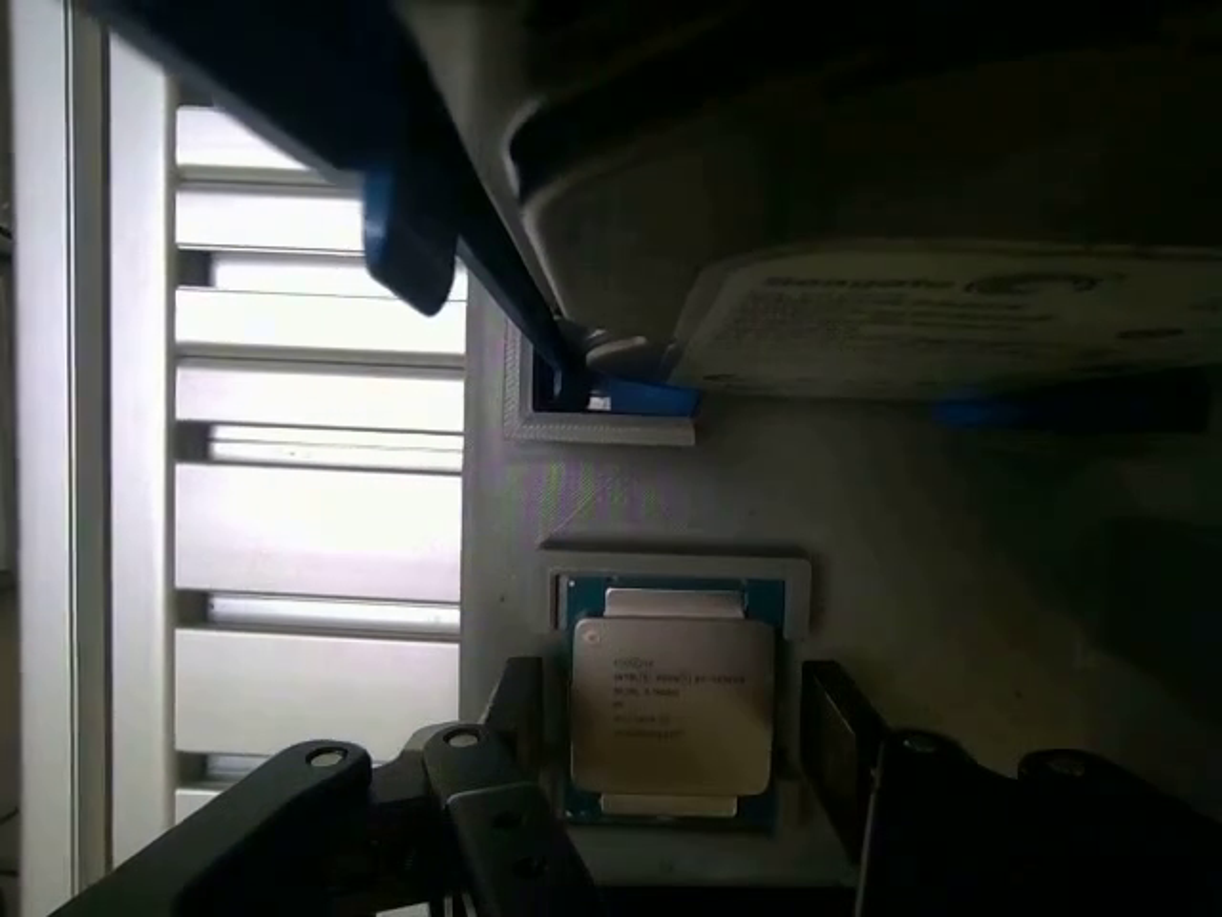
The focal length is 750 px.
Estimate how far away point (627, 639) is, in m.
0.155
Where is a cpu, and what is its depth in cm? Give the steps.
Position in the image: (673, 707)
Opposite edges: (667, 829), (678, 554)
Size in pixels = sqrt((678 - 667)^2 + (829 - 554)^2) = 275 px
Real size: about 6.0 cm
Depth = focal length * real size / size in pixels = 750 * 6.0 / 275 = 16.4 cm
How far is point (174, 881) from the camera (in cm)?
7.2
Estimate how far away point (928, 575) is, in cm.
16.6
